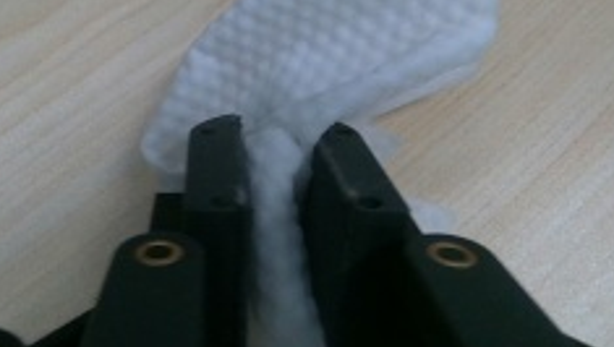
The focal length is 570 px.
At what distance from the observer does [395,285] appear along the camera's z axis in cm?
7.7

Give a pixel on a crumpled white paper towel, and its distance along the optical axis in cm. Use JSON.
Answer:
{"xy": [359, 9], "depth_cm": 10.1}

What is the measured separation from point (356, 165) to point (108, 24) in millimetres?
72

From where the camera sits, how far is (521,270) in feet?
0.399

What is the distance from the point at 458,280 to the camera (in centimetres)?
7.0

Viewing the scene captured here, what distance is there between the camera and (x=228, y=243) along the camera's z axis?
0.241 feet

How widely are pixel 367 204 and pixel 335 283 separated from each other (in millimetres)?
11

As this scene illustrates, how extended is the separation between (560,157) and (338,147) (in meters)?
0.064

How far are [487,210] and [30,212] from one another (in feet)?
0.307

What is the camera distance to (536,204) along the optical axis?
12.7 centimetres

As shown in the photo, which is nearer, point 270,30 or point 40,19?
point 270,30

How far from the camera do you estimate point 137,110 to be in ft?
0.388

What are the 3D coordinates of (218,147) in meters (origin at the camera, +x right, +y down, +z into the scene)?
(-0.014, -0.004, 0.085)

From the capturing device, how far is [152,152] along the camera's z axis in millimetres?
103

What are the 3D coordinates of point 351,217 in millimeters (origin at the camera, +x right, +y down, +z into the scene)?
(5, 6, 76)

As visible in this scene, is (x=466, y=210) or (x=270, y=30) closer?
(x=270, y=30)

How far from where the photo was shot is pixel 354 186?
8.1 cm

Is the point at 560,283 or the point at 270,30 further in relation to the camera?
the point at 560,283
